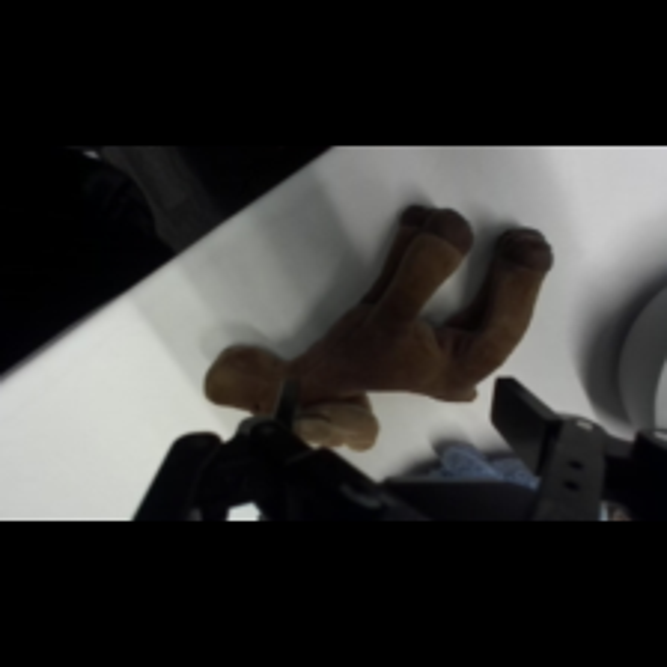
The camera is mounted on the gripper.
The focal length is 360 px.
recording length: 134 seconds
Checking: how far is point x=597, y=278 from my camera right now? Reply in plain English.
Maybe 25.8 cm.
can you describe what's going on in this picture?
a brown stuffed animal is lying on a white table, with a black gripper reaching in from the bottom. something blue and fuzzy-looking sits near the gripper, and part of a round white object shows at the right edge. the area beyond the table is very dark.
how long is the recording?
the recording is 134 seconds long.
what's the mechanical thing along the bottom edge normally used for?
it's used for grabbing and picking things up.
Which is further into the scene, point x=531, y=269 or point x=457, y=323? Reply in plain English.
My answer is point x=457, y=323.
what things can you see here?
a brown plush toy, a white table, a black gripper, something blue and part of a round white object.
